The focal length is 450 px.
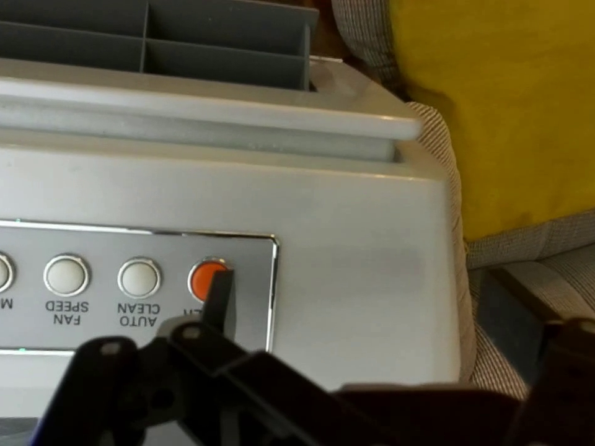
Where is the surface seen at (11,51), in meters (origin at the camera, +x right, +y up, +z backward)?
(-0.135, 0.081, -0.209)

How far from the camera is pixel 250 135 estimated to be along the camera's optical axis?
0.183 m

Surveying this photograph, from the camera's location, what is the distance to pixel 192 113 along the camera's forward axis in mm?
173

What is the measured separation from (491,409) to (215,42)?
0.687 feet

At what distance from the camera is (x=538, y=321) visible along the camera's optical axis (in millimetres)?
129

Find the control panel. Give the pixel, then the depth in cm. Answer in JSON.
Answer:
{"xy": [103, 280], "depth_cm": 16.6}

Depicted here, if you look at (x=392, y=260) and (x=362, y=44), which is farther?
(x=362, y=44)

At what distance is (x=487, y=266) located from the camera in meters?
0.674

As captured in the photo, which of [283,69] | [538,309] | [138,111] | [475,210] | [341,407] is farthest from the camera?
[475,210]

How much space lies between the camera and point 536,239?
0.668m

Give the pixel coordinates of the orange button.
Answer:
(202, 280)

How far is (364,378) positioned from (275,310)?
0.050m

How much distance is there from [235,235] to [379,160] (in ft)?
0.238

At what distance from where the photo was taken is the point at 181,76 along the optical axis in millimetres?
224

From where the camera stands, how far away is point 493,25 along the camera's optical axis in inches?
17.29

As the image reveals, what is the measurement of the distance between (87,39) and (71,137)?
0.073 meters

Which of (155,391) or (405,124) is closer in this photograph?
(155,391)

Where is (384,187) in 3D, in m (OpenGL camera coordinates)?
(0.034, 0.014, -0.183)

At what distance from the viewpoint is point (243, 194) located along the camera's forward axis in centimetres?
17.2
